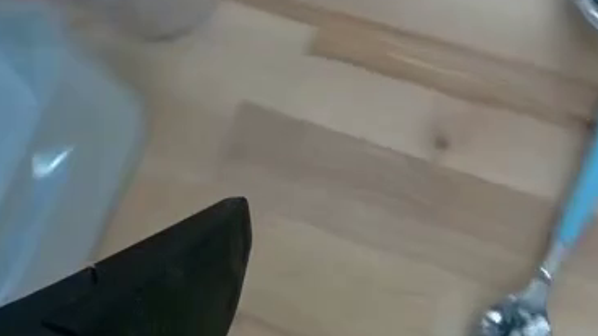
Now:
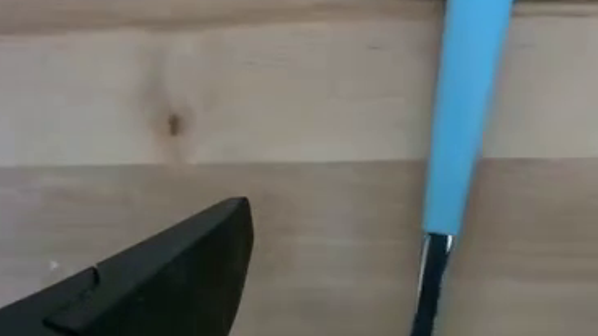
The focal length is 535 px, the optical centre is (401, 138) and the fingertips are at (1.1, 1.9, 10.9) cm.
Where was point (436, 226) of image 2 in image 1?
[564, 240]
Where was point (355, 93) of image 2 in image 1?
[534, 158]
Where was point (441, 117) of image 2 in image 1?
[579, 186]
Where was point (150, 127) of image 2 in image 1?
[428, 141]
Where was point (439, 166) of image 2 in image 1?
[573, 210]
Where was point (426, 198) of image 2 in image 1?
[562, 224]
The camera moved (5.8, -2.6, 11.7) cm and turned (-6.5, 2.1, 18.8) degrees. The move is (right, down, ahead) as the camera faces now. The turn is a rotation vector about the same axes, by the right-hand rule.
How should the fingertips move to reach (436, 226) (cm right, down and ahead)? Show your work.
In image 1: (564, 240)
Lens distortion: small
Without the rotation = (564, 240) rotated by (6.5, -2.1, -18.8) degrees = (556, 125)
Disparity in x = 556 - 436 = 120 px
Pixels from centre = 556 - 401 = 155 px
Depth = (focal length · move right - pixels from centre · move ahead) / disparity = (535 · 5.8 - 155 · 11.7) / 120 = (3103 - 1813.5) / 120 = 1289.5 / 120 = 10.7 cm
Right of the camera = (x - centre x) · depth / focal length = (436 - 401) · 10.7 / 535 = 0.7 cm
Down from the camera = (y - centre y) · depth / focal length = (226 - 138) · 10.7 / 535 = 1.8 cm
Offset = (right, down, depth) - fingertips = (0.7, 1.8, 10.7) - (1.1, 1.9, 10.9) = (-0.4, -0.1, -0.2) cm
Would the fingertips close on that exact spot? yes
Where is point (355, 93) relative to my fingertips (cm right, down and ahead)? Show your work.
In image 1: (534, 158)
Lens distortion: small
Without the rotation = (534, 158) rotated by (6.5, -2.1, -18.8) degrees = (504, 58)
Disparity in x = 504 - 355 = 149 px
Pixels from centre = 504 - 401 = 103 px
Depth = (focal length · move right - pixels from centre · move ahead) / disparity = (535 · 5.8 - 103 · 11.7) / 149 = (3103 - 1205.1) / 149 = 1897.9 / 149 = 12.7 cm
Right of the camera = (x - centre x) · depth / focal length = (355 - 401) · 12.7 / 535 = -1.1 cm
Down from the camera = (y - centre y) · depth / focal length = (93 - 138) · 12.7 / 535 = -1.1 cm
Offset = (right, down, depth) - fingertips = (-1.1, -1.1, 12.7) - (1.1, 1.9, 10.9) = (-2.2, -3.0, 1.8) cm
Would the fingertips close on that exact spot? no
